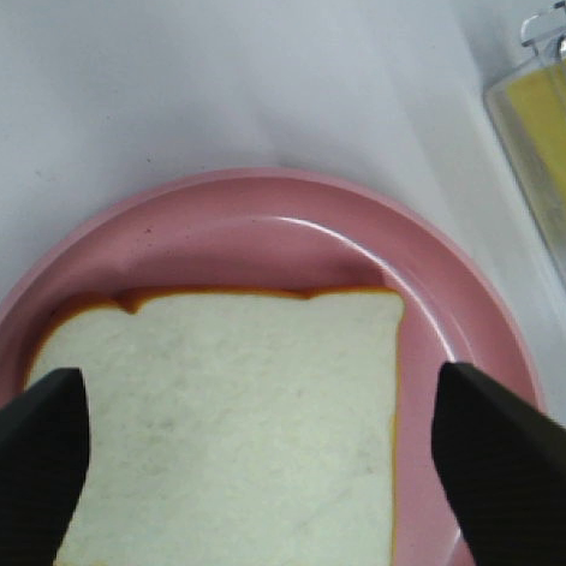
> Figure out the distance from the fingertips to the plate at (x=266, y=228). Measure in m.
The plate at (x=266, y=228) is 0.112 meters away.
